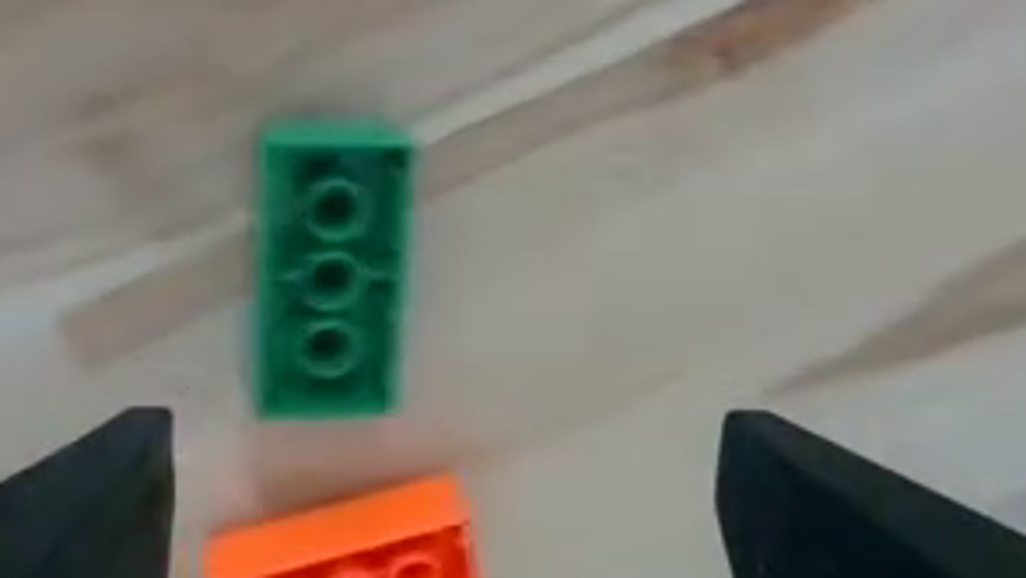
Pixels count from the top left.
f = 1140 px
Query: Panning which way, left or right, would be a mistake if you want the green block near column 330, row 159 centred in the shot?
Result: right
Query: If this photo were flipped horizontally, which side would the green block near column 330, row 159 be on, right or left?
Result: right
